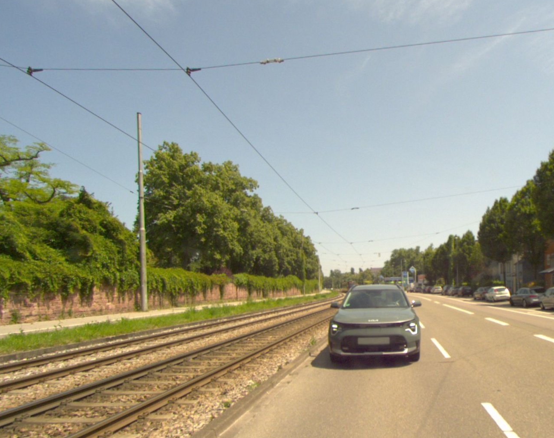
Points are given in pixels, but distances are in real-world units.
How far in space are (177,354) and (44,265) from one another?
1142 centimetres

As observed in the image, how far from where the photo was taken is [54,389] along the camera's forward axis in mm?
8071

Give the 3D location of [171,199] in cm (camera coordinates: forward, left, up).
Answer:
(4343, 933, 150)

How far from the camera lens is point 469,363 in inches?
272

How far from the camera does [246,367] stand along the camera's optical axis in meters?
8.49

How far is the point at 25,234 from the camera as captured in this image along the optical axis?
2033 cm

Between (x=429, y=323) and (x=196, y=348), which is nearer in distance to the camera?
(x=196, y=348)

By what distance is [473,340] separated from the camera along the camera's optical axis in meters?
9.60

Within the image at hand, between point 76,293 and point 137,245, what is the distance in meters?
5.74

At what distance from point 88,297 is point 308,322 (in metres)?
10.7

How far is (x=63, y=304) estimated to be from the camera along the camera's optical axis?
20.7 m

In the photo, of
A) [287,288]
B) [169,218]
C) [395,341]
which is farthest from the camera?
[287,288]

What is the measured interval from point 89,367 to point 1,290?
9.22m

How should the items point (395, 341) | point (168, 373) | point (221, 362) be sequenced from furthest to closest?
point (221, 362), point (168, 373), point (395, 341)

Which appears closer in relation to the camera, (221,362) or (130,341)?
(221,362)

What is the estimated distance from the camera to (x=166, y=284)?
2850cm

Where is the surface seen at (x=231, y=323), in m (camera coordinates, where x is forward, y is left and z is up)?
(19.52, 1.97, -5.00)

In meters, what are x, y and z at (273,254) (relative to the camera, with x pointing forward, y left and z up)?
(62.36, -0.04, -5.57)

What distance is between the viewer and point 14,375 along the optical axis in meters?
9.42

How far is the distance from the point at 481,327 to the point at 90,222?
19823 mm

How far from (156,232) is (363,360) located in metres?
39.6

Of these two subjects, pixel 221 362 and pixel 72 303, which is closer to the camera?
pixel 221 362

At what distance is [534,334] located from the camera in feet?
32.5
